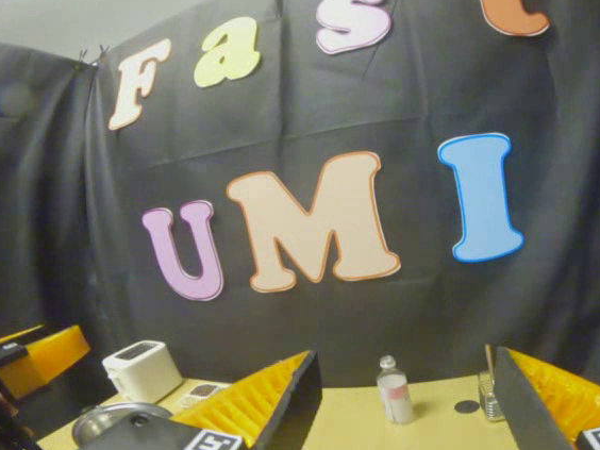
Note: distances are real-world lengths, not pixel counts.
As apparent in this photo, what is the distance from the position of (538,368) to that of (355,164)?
678mm

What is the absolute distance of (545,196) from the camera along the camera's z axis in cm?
60.8

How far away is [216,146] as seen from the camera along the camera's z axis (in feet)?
2.795

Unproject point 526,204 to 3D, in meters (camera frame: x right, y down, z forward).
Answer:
(0.493, -0.050, 0.627)

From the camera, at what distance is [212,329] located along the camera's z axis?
911mm

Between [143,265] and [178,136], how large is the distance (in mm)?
444

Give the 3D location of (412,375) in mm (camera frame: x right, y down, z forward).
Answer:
(254, 431, 741)

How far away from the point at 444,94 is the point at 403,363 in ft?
2.426

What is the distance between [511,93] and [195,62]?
34.60 inches

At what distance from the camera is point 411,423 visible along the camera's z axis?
577 millimetres

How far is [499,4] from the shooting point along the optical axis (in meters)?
0.590

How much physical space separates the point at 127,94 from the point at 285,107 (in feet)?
2.100

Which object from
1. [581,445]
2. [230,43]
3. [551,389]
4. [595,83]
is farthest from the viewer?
[230,43]

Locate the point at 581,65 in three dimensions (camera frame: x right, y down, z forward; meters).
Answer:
(0.649, -0.460, 0.526)

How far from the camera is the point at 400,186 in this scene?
0.711 meters

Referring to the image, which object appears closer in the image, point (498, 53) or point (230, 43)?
point (498, 53)

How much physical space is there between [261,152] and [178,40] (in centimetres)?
58.0

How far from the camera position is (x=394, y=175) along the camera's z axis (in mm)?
714

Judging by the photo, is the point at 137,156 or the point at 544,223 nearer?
the point at 544,223

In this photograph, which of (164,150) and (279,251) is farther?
(164,150)

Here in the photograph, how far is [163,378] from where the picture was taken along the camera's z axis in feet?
2.965

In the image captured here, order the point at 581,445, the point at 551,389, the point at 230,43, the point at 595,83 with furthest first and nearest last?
the point at 230,43 → the point at 595,83 → the point at 551,389 → the point at 581,445

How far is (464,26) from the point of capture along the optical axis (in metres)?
0.635
